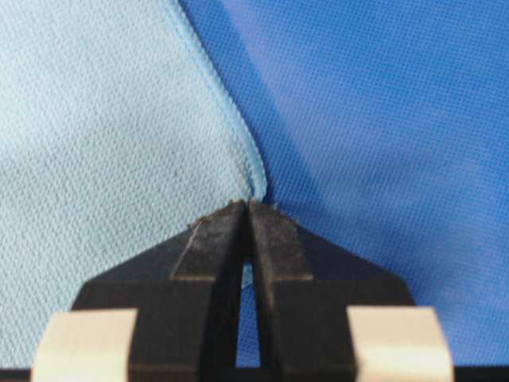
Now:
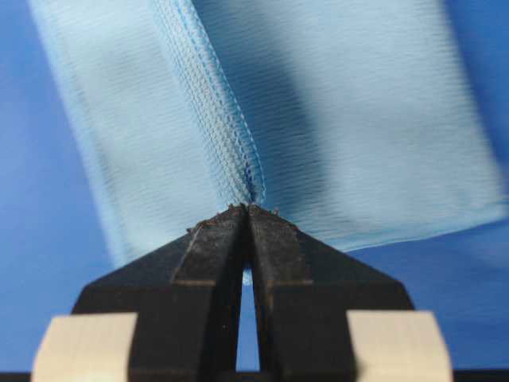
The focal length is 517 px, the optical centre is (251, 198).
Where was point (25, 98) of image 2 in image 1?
out of view
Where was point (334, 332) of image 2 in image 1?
on the gripper
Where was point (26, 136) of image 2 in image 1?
out of view
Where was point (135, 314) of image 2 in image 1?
on the gripper
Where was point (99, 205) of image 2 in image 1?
out of view
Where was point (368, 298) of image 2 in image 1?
on the gripper
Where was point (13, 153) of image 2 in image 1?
out of view
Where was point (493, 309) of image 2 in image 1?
out of view
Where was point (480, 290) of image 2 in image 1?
out of view
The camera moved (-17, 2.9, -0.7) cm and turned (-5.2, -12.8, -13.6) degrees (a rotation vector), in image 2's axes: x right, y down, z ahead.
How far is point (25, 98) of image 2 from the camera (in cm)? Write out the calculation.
Match in image 1: out of view, so can't triangulate
Estimated depth ~ 21.4 cm
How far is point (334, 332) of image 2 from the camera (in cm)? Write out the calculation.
Match in image 1: it moves with the camera, so can't triangulate
Estimated depth ~ 7.0 cm
